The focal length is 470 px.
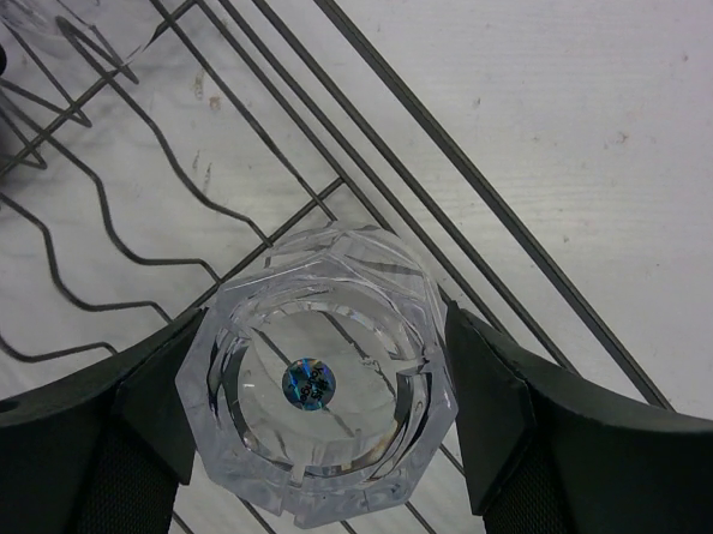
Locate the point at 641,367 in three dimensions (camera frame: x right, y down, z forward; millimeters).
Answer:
(142, 50, 232)

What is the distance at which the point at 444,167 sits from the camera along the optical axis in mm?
233

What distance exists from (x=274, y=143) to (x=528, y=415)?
194 millimetres

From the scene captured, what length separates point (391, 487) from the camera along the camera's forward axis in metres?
0.123

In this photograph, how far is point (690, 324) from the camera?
232mm

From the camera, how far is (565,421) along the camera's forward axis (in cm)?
6.5

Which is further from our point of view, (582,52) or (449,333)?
(582,52)

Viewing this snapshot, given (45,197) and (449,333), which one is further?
(45,197)

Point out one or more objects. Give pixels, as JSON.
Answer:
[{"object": "clear faceted glass", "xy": [316, 390]}]

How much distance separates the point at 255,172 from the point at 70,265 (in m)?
0.110

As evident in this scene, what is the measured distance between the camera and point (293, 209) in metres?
0.237

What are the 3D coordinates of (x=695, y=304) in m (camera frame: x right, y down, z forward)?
(0.169, 0.019, 0.231)

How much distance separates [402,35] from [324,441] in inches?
7.73

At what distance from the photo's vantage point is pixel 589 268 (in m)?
0.232

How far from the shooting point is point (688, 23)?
0.744 ft

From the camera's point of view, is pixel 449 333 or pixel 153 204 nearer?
pixel 449 333

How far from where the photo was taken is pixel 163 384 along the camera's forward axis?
10.7 cm

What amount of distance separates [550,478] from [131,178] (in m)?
0.237
